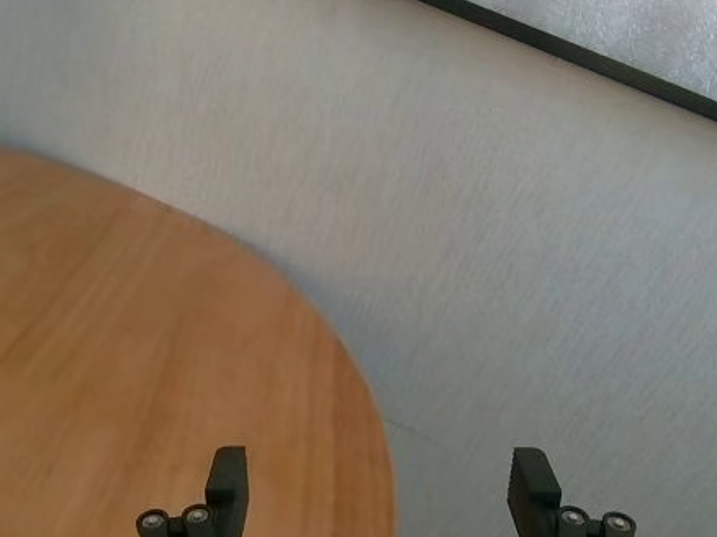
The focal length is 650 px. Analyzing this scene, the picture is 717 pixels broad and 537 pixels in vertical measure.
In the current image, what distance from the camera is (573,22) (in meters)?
0.45

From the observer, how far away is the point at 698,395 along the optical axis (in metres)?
0.55

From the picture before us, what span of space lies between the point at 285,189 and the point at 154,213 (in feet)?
0.39

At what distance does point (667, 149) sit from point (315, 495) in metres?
0.36

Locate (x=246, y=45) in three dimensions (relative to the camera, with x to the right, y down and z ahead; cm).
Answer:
(-9.1, -18.2, 52.9)

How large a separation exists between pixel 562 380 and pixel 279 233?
11.18 inches

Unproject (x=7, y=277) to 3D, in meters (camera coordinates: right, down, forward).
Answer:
(-0.232, 0.006, 0.417)

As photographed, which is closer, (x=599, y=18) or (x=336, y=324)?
(x=599, y=18)

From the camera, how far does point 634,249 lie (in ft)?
1.70

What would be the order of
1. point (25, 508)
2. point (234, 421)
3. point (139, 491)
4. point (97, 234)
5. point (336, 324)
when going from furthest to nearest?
point (336, 324) → point (97, 234) → point (234, 421) → point (139, 491) → point (25, 508)

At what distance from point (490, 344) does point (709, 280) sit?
0.18m

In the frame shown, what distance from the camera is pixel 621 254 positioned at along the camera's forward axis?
52.2 centimetres

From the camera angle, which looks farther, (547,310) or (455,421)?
(455,421)

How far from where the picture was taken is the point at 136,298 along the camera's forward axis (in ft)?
1.47

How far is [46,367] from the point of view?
0.36 m

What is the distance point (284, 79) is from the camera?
0.53m

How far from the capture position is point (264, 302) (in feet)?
1.66

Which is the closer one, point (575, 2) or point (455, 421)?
point (575, 2)

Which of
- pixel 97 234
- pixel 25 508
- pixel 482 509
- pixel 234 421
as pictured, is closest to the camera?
pixel 25 508

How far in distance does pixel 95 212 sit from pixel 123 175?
0.07m

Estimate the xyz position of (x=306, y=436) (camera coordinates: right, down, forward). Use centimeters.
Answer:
(-3.1, 10.1, 38.5)

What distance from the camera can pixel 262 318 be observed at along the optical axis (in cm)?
48.3

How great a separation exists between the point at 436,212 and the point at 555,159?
102mm
